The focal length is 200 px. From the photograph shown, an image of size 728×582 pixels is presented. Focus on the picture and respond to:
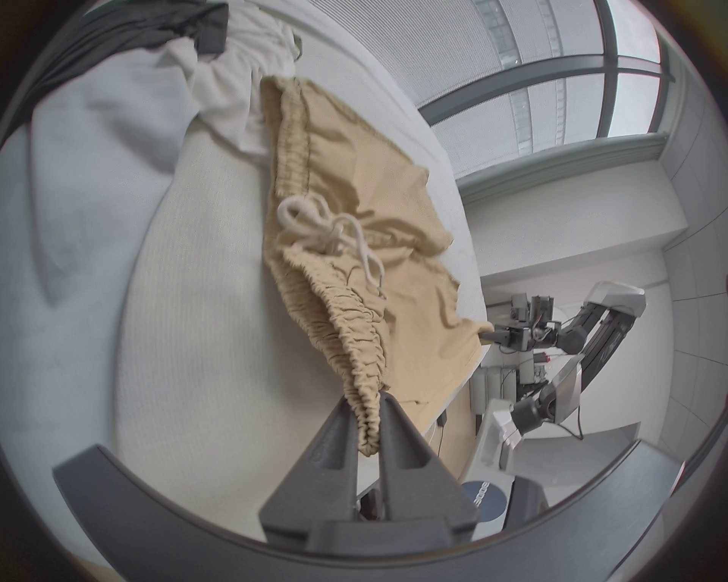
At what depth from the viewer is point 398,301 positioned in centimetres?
26.5

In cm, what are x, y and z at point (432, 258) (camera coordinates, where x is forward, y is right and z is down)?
(39.6, 14.5, -7.0)

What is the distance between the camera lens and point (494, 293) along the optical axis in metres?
2.17

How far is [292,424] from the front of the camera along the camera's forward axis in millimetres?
127

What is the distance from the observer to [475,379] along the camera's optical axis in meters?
2.08

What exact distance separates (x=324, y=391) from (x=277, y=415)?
4.6cm

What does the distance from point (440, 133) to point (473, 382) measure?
258.7cm

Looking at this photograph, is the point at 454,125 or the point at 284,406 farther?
the point at 454,125

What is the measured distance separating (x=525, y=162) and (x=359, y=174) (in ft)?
6.18

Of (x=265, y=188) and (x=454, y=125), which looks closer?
(x=265, y=188)

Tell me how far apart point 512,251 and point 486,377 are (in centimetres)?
145.2

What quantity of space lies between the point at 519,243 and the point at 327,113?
6.910ft

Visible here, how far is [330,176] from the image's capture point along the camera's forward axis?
0.16m

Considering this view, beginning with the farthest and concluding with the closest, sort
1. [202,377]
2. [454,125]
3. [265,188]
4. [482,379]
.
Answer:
[482,379]
[454,125]
[265,188]
[202,377]

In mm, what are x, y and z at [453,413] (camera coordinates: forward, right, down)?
(1619, 872, 1177)

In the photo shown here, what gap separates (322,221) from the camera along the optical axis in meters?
0.14

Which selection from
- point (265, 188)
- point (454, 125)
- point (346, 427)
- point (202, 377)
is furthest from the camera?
point (454, 125)

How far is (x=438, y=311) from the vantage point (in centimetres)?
37.1

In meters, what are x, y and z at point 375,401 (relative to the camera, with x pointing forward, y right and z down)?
(0.072, 0.005, 0.044)

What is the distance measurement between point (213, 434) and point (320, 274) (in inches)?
4.75

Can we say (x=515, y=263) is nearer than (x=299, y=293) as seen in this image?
No

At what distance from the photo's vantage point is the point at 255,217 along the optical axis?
13.7 centimetres

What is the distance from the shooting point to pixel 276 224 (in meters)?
0.14
